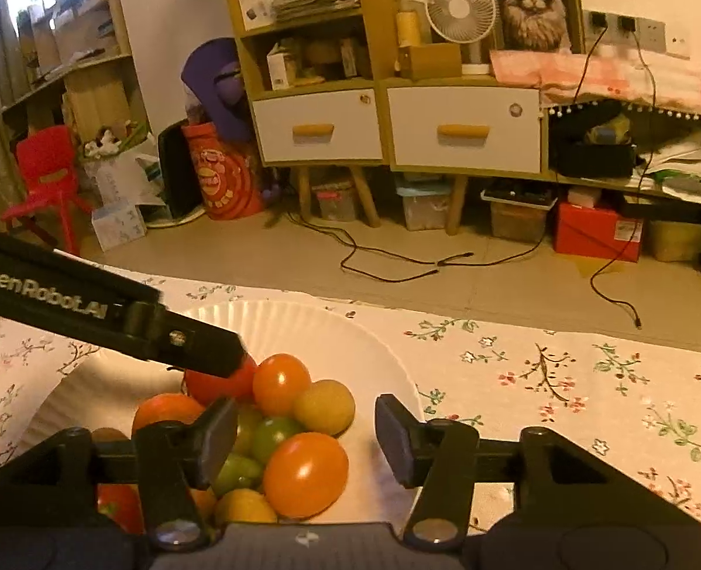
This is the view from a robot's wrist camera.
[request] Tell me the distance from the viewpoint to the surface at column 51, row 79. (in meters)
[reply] 1.37 meters.
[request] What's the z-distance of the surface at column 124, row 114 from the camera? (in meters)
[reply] 1.63 meters.
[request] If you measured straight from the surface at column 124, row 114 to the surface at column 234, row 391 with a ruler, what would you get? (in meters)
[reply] 1.88 meters.
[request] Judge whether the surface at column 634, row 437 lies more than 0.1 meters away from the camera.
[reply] Yep.
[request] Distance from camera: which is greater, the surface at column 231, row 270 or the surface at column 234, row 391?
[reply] The surface at column 231, row 270.
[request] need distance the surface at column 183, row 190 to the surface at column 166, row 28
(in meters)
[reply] 0.68 meters.
